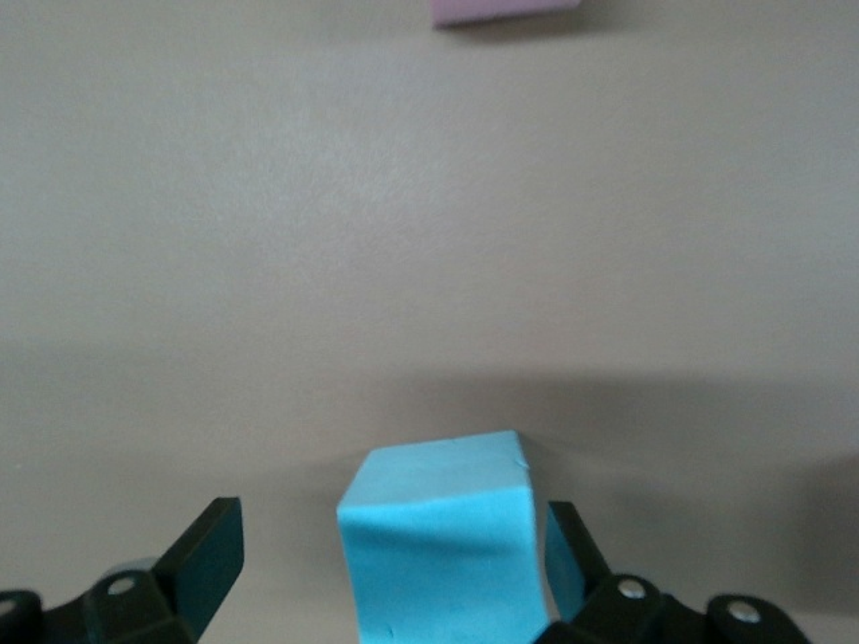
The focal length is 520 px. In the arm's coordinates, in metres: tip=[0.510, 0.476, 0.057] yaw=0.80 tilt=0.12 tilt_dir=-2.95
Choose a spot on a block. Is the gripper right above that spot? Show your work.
Block: at (436, 519)
Where the gripper would land: (401, 505)
Offset right in the image ≈ 0.012 m
Offset up in the image ≈ -0.004 m
Image right, in the arm's axes = (cos(yaw), sin(yaw)) = (cos(0.80), sin(0.80)) = (0.697, 0.717)
Image up, in the arm's axes = (-sin(yaw), cos(yaw)) = (-0.717, 0.697)
Move = offset right × image right + offset up × image up = 0.012 × (0.697, 0.717) + (-0.004) × (-0.717, 0.697) = (0.011, 0.006) m
Goal = tip + move = (0.510, 0.476) + (0.011, 0.006) = (0.521, 0.482) m
Distance to move = √(0.011² + 0.006²) = 0.013 m
Lined up (within 0.02 m)? 0.013 < 0.02, so yes
